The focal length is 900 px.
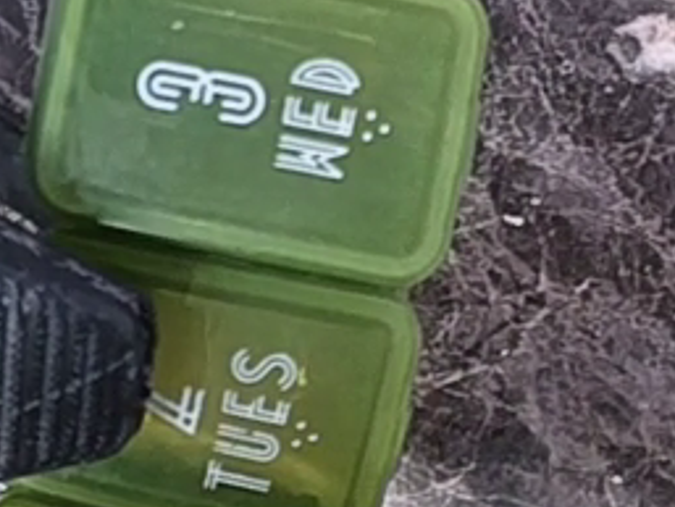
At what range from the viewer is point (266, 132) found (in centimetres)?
8.0

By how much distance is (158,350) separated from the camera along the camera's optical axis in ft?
0.274

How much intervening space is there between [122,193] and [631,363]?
10.8 centimetres

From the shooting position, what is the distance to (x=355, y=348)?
0.084 m

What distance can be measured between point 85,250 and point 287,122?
0.023m

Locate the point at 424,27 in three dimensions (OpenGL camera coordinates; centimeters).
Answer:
(0.8, 2.0, -8.0)

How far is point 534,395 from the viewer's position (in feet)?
0.520

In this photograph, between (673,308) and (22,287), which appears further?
(673,308)

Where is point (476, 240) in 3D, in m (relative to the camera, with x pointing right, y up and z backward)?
(0.025, 0.002, -0.160)

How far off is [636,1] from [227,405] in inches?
4.48

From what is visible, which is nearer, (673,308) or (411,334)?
(411,334)

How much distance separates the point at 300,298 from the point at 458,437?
8.6cm

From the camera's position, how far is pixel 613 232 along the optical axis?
0.515 feet

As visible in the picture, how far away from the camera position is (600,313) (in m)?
0.157

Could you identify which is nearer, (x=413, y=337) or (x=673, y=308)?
(x=413, y=337)

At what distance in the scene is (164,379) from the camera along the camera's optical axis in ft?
0.275

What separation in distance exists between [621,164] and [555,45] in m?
0.024

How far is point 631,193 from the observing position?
0.513 feet

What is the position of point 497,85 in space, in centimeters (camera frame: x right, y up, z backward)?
(2.9, 2.9, -16.0)

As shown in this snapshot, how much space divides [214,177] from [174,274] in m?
0.010

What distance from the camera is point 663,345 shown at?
0.509 ft
